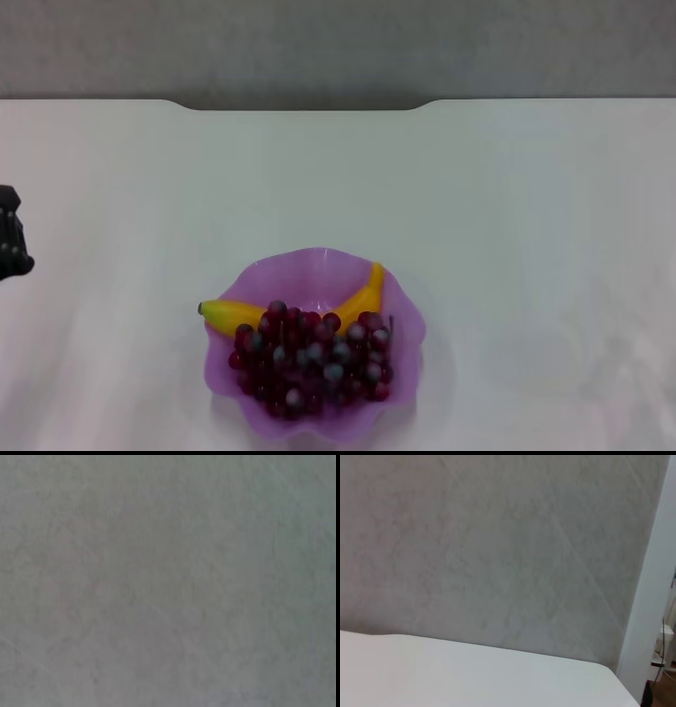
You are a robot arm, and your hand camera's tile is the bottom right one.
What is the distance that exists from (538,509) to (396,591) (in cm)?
29.9

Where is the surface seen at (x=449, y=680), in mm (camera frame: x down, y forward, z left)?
(146, 472, 92)

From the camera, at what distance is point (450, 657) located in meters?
0.546

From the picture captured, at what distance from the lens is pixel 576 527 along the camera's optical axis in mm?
550

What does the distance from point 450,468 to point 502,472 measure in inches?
3.45

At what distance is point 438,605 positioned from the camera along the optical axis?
59.4 cm

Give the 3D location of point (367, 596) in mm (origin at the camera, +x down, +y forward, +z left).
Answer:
(27, 594, 267)

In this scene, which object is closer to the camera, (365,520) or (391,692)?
(391,692)

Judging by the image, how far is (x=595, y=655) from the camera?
23.98 inches

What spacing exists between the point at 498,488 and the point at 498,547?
99 millimetres

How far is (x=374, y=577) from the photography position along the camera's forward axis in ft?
1.918

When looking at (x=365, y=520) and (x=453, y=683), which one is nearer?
(x=453, y=683)

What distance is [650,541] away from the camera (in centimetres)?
55.3

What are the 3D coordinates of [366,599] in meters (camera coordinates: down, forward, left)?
(0.034, 0.596, 0.270)

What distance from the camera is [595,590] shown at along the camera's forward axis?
0.577m

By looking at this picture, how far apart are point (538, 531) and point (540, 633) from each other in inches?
7.53

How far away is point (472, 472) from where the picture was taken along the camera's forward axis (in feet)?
1.750

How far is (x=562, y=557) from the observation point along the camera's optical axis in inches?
22.18

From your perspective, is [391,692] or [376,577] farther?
[376,577]

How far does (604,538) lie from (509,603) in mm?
205

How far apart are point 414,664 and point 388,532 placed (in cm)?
23.4
